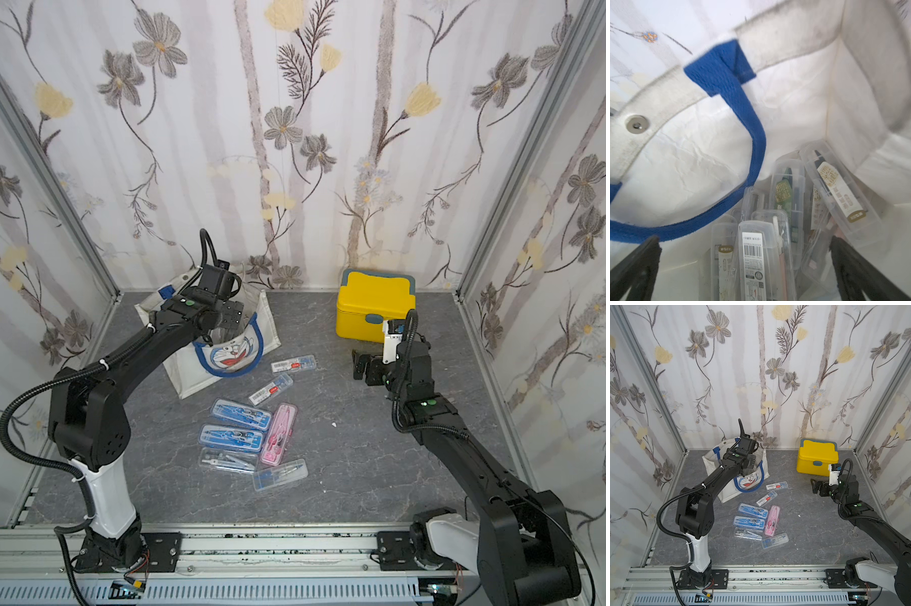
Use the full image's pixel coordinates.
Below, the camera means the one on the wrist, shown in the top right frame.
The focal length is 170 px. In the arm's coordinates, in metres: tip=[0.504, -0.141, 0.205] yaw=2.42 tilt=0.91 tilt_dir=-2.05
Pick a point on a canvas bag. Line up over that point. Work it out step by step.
Canvas bag: pixel (624, 145)
Going straight down, the gripper lands at: (773, 235)
Gap right in the picture: about -0.094 m
Gap up in the picture: about 0.063 m
Picture right, in the arm's axes = (cos(yaw), sin(yaw)) = (cos(2.42), sin(2.42)) = (-0.751, 0.661)
Picture up, in the arm's axes = (-sin(yaw), cos(yaw)) = (-0.661, -0.751)
Move = gap right * picture right + gap up * picture up = -0.094 * (-0.751, 0.661) + 0.063 * (-0.661, -0.751) = (0.029, -0.109) m
Goal = tip + move = (0.504, -0.141) + (0.029, -0.109) = (0.533, -0.250) m
Length of the move = sqrt(0.029^2 + (-0.109)^2) = 0.113 m
Lined up already (within 0.02 m)? 0.113 >= 0.02, so no
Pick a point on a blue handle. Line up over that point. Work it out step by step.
Blue handle: pixel (756, 145)
Going straight down, the gripper lands at: (773, 235)
Gap right in the picture: about -0.009 m
Gap up in the picture: about 0.088 m
Picture right, in the arm's axes = (cos(yaw), sin(yaw)) = (cos(2.42), sin(2.42)) = (-0.751, 0.661)
Picture up, in the arm's axes = (-sin(yaw), cos(yaw)) = (-0.661, -0.751)
Move = gap right * picture right + gap up * picture up = -0.009 * (-0.751, 0.661) + 0.088 * (-0.661, -0.751) = (-0.051, -0.072) m
Goal = tip + move = (0.504, -0.141) + (-0.051, -0.072) = (0.453, -0.213) m
Length of the move = sqrt((-0.051)^2 + (-0.072)^2) = 0.088 m
Lined up already (within 0.02 m)? 0.088 >= 0.02, so no
